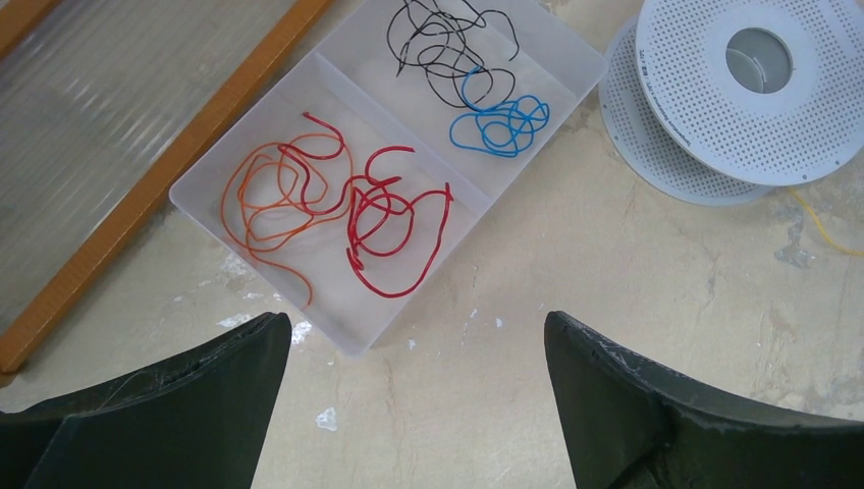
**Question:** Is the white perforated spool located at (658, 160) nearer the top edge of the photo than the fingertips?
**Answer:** yes

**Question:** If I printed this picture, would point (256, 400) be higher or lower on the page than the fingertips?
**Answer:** lower

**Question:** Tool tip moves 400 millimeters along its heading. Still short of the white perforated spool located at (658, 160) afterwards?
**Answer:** no

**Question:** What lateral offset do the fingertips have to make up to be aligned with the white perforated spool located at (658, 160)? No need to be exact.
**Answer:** 0.20 meters right

